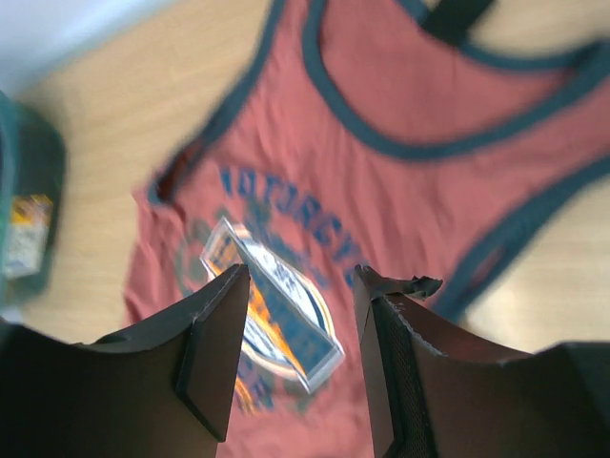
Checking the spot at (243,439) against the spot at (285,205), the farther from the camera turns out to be the spot at (243,439).
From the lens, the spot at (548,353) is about 0.037 m away.
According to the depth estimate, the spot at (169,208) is 0.435 m from the camera.
